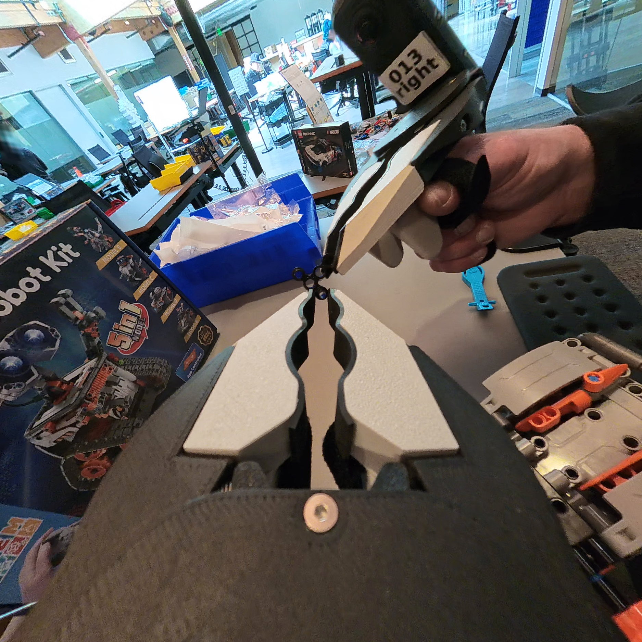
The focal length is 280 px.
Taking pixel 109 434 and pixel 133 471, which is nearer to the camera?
pixel 133 471

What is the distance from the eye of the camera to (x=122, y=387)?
30.4cm

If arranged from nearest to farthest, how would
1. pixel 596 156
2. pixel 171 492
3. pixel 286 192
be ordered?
pixel 171 492
pixel 596 156
pixel 286 192

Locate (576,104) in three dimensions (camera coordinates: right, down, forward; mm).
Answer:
(411, -348, 441)

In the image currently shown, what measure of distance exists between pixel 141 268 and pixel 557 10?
4.394 m

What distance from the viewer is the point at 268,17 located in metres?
4.804

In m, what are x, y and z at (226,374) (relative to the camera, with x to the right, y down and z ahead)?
(-0.029, 0.016, 0.084)

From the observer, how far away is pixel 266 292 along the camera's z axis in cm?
48.5

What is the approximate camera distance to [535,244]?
14.02 inches

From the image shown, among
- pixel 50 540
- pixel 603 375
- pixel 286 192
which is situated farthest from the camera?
pixel 286 192

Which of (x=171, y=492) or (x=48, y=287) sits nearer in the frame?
(x=171, y=492)

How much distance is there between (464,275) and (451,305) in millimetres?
50

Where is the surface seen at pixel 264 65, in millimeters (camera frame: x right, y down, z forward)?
(-1015, -4577, 4945)

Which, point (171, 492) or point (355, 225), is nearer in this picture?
point (171, 492)

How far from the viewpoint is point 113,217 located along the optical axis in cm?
231.5

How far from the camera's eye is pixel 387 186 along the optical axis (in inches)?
5.71

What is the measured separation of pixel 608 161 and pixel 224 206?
54.1cm

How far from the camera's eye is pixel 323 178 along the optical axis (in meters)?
1.713

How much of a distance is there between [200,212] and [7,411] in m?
0.448

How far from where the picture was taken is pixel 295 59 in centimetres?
483.5

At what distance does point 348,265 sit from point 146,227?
221.6 cm

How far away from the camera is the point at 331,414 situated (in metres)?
0.297

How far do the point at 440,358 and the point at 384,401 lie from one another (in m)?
0.252
